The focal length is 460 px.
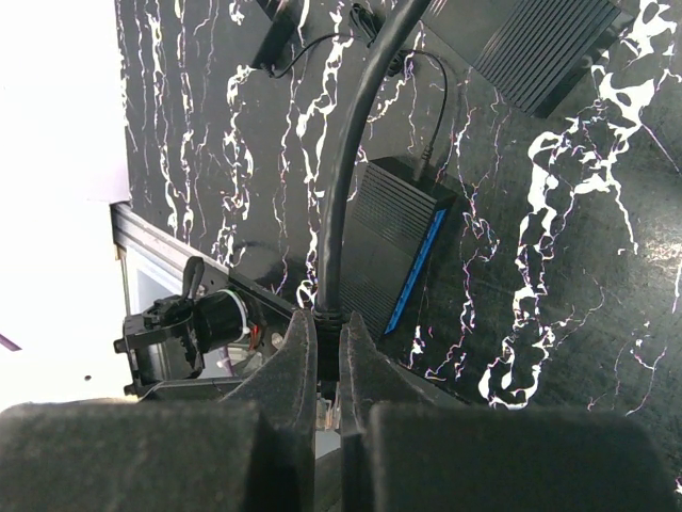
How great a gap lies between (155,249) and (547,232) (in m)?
0.553

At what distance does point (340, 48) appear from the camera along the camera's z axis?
0.377m

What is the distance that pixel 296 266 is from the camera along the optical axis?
0.475 metres

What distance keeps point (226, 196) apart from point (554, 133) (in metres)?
0.358

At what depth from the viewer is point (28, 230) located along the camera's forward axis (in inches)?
25.33

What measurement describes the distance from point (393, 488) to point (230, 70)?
0.500 m

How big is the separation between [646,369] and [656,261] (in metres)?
0.069

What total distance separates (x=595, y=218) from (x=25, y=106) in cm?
66.2

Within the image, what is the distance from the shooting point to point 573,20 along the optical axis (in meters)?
0.244

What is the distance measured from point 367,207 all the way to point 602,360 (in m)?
0.194

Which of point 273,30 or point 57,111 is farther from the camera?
point 57,111

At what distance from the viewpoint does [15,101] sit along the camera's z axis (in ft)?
1.899

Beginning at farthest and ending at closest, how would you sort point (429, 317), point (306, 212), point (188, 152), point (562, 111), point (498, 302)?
point (188, 152) → point (306, 212) → point (429, 317) → point (498, 302) → point (562, 111)

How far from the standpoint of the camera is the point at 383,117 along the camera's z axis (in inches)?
14.42

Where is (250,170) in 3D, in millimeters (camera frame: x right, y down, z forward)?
(-95, -91, 489)

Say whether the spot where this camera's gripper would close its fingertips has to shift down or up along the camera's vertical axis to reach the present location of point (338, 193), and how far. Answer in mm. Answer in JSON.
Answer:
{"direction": "up", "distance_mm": 36}

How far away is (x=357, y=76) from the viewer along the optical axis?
371 mm

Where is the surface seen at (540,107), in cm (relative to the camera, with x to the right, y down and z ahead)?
(11.7, -8.7, 27.0)

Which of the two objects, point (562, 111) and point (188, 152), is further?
point (188, 152)

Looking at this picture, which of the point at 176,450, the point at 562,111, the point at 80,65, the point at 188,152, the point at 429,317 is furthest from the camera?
the point at 80,65

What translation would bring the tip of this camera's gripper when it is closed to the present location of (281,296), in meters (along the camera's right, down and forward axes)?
(-0.056, 0.025, 0.356)

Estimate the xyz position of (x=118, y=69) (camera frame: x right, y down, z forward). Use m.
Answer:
(-0.303, -0.253, 0.624)

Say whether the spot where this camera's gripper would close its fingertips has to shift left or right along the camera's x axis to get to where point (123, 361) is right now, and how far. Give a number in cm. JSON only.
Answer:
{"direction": "left", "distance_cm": 20.1}

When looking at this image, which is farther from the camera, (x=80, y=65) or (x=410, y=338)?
(x=80, y=65)

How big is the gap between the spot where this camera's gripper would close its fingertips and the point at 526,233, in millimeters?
214

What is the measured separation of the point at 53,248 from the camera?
2.223 ft

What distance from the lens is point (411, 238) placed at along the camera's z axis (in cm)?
34.3
